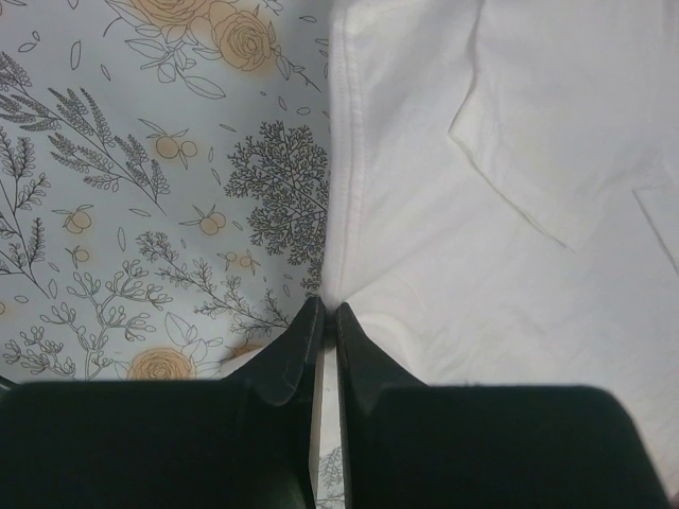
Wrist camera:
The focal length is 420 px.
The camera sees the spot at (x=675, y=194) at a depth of 12.1 inches.
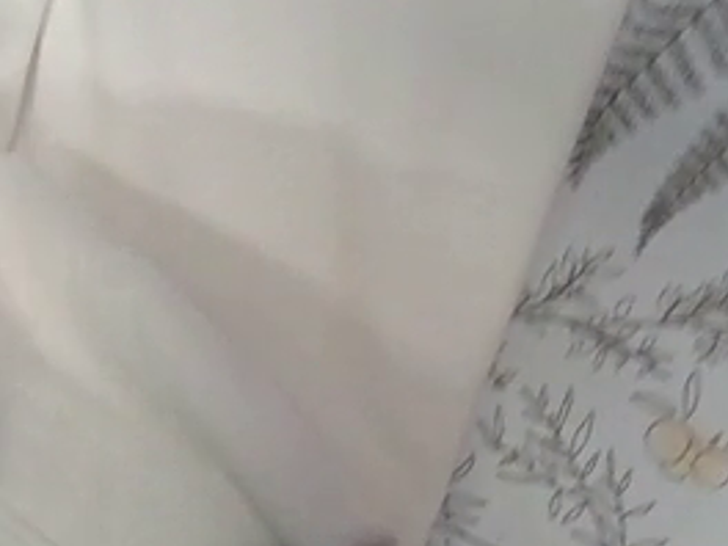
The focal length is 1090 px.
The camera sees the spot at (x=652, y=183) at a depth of 8.3 inches.
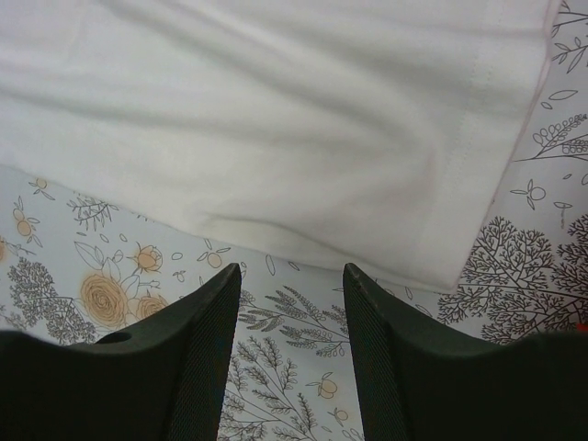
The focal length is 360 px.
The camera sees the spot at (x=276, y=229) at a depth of 7.6 inches.
